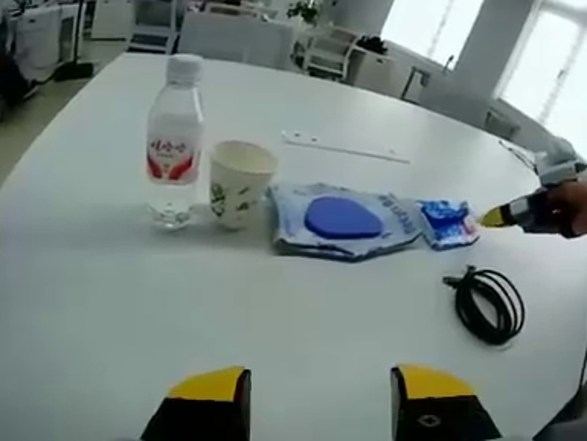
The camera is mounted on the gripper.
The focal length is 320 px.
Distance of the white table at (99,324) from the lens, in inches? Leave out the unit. 8.2
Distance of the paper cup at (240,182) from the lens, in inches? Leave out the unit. 12.1
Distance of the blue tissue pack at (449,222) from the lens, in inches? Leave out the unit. 19.3
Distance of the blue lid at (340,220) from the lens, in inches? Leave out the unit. 16.0
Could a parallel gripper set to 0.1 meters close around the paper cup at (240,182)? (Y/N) Y
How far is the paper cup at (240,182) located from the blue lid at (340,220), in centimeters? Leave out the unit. 14.8
